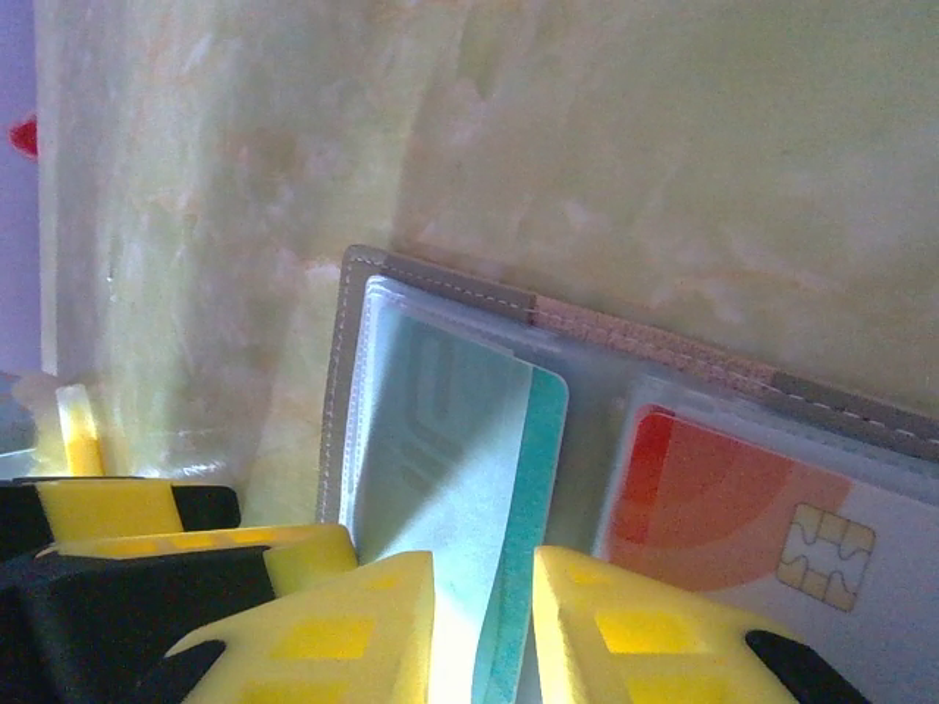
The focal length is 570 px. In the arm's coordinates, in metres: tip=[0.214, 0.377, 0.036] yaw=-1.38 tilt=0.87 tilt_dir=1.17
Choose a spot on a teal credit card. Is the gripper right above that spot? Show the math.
Teal credit card: at (455, 431)
Going straight down, the gripper lands at: (553, 548)
Gap right in the picture ≈ -0.020 m
Gap up in the picture ≈ 0.021 m
Picture right, in the arm's axes = (cos(yaw), sin(yaw)) = (cos(-1.38), sin(-1.38)) = (0.190, -0.982)
Picture up, in the arm's axes = (-sin(yaw), cos(yaw)) = (0.982, 0.190)
Move = gap right × picture right + gap up × picture up = -0.020 × (0.190, -0.982) + 0.021 × (0.982, 0.190) = (0.017, 0.024) m
New position = tip + move = (0.214, 0.377) + (0.017, 0.024) = (0.231, 0.401) m
Length of the move = √(0.017² + 0.024²) = 0.029 m
Lined up (within 0.02 m)? 0.029 ≥ 0.02, so no
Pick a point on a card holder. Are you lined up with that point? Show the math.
Card holder: at (773, 492)
Going straight down, the gripper lands at: (553, 548)
Gap right in the picture ≈ 0.038 m
Gap up in the picture ≈ 0.015 m
Picture right, in the arm's axes = (cos(yaw), sin(yaw)) = (cos(-1.38), sin(-1.38)) = (0.190, -0.982)
Picture up, in the arm's axes = (-sin(yaw), cos(yaw)) = (0.982, 0.190)
Move = gap right × picture right + gap up × picture up = 0.038 × (0.190, -0.982) + 0.015 × (0.982, 0.190) = (0.022, -0.034) m
New position = tip + move = (0.214, 0.377) + (0.022, -0.034) = (0.236, 0.343) m
Length of the move = √(0.022² + (-0.034)²) = 0.040 m
Lined up (within 0.02 m)? 0.040 ≥ 0.02, so no
